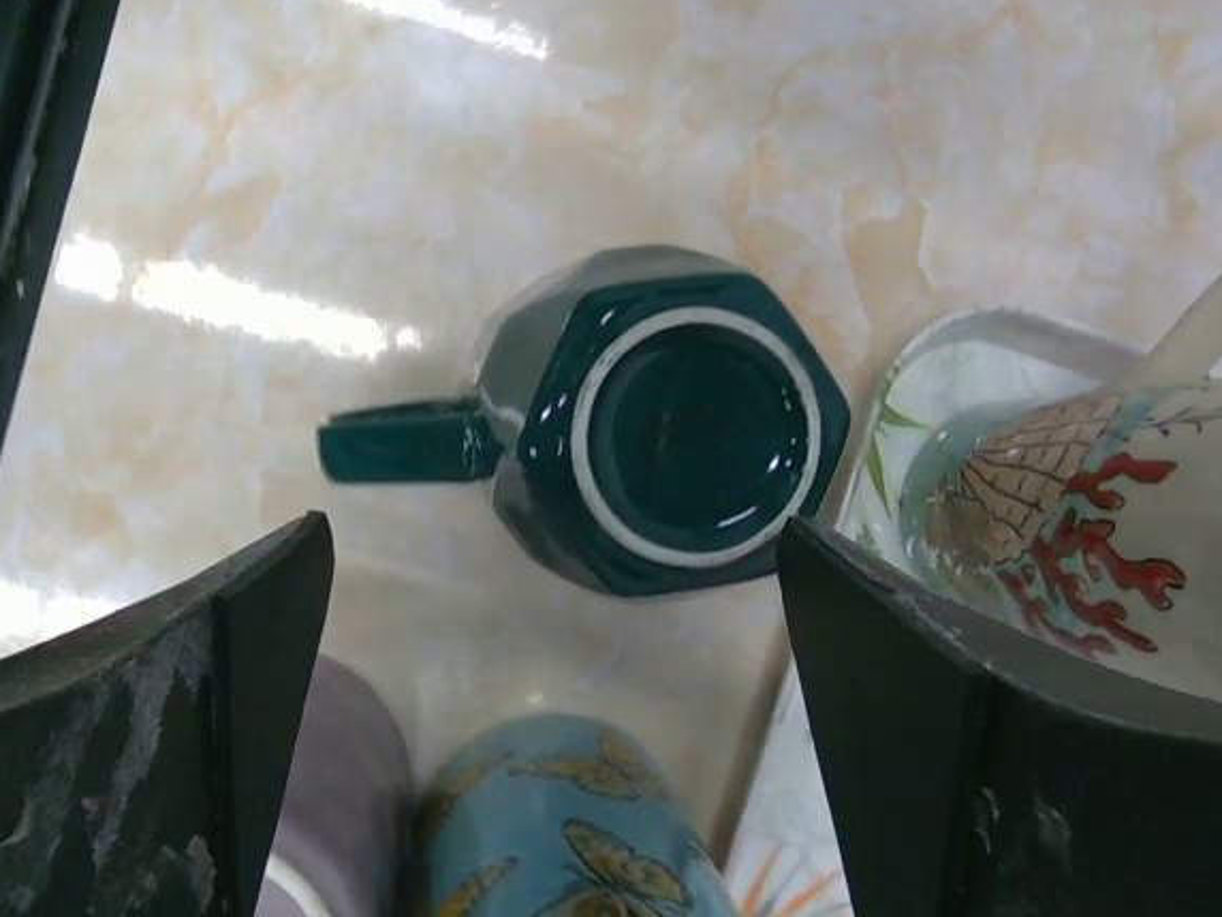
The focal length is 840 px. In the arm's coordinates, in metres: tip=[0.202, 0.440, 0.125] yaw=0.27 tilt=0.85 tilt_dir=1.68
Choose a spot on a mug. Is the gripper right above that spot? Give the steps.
Mug: pixel (650, 420)
Spot straight below the gripper: (551, 537)
Gap right in the picture ≈ 0.017 m
Gap up in the picture ≈ 0.022 m
Picture right, in the arm's axes = (cos(yaw), sin(yaw)) = (cos(0.27), sin(0.27)) = (0.964, 0.267)
Picture up, in the arm's axes = (-sin(yaw), cos(yaw)) = (-0.267, 0.964)
Move = gap right · picture right + gap up · picture up = 0.017 · (0.964, 0.267) + 0.022 · (-0.267, 0.964) = (0.011, 0.026) m
Goal = tip + move = (0.202, 0.440) + (0.011, 0.026) = (0.213, 0.466) m
Distance to move = √(0.011² + 0.026²) = 0.028 m
Lined up (within 0.02 m)? 0.028 ≥ 0.02, so no
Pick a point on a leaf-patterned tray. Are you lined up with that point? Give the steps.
Leaf-patterned tray: pixel (977, 358)
Spot straight below the gripper: (551, 537)
Gap right in the picture ≈ 0.158 m
Gap up in the picture ≈ 0.038 m
Picture right, in the arm's axes = (cos(yaw), sin(yaw)) = (cos(0.27), sin(0.27)) = (0.964, 0.267)
Picture up, in the arm's axes = (-sin(yaw), cos(yaw)) = (-0.267, 0.964)
Move = gap right · picture right + gap up · picture up = 0.158 · (0.964, 0.267) + 0.038 · (-0.267, 0.964) = (0.142, 0.079) m
Goal = tip + move = (0.202, 0.440) + (0.142, 0.079) = (0.344, 0.519) m
Distance to move = √(0.142² + 0.079²) = 0.162 m
Lined up (within 0.02 m)? 0.162 ≥ 0.02, so no
